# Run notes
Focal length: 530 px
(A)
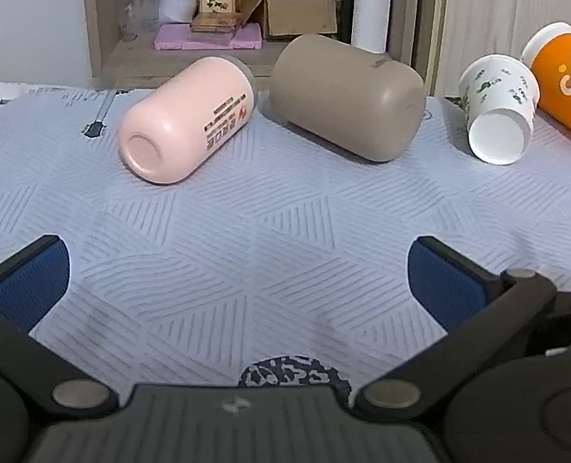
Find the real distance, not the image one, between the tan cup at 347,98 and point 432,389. 31.4 centimeters
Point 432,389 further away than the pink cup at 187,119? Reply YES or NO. NO
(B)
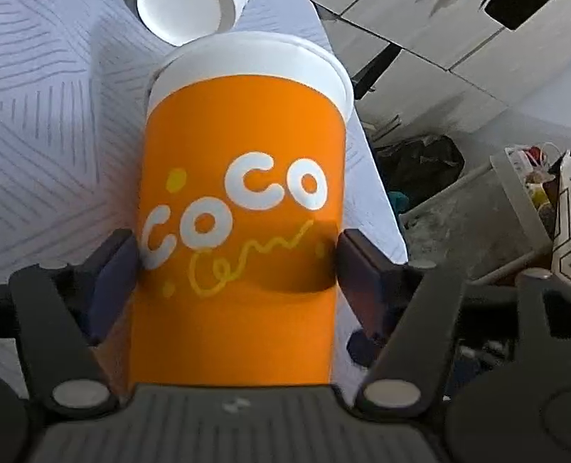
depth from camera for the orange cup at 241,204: 13.9 centimeters
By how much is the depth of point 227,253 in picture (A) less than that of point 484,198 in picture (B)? 68.5 centimeters
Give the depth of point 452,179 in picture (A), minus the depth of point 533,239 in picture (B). -51.9 centimeters
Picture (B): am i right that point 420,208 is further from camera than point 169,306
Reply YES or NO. YES
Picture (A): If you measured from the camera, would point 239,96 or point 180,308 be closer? point 180,308
